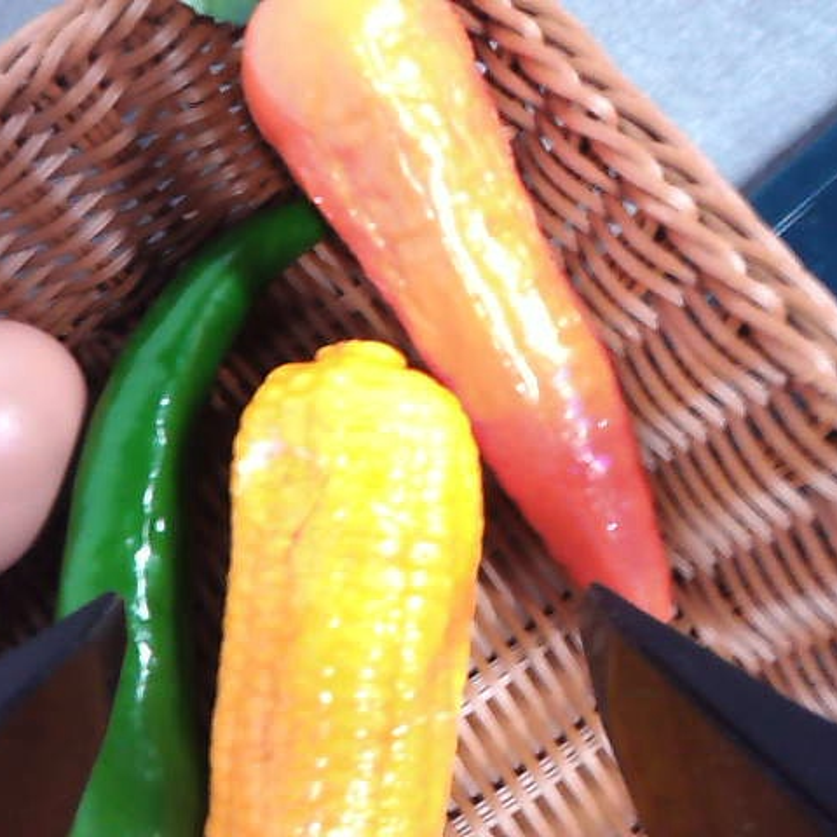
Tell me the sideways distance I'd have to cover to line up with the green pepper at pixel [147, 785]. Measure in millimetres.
40 millimetres left, approximately.
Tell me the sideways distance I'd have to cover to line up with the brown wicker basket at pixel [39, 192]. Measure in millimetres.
69 millimetres left, approximately.
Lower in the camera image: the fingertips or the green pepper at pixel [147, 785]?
The green pepper at pixel [147, 785] is lower in the camera image.
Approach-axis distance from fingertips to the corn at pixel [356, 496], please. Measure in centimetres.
The corn at pixel [356, 496] is 1.6 centimetres ahead.
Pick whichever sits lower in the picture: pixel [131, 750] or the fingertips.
In the picture, pixel [131, 750] appears lower than the fingertips.
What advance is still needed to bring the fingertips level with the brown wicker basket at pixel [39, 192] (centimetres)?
7.3 centimetres from the fingertips.
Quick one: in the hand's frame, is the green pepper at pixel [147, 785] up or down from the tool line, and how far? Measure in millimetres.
You'd move 46 millimetres down.
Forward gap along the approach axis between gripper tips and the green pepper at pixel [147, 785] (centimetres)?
The green pepper at pixel [147, 785]: 1.1 centimetres.
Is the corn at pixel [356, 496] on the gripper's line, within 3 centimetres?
yes
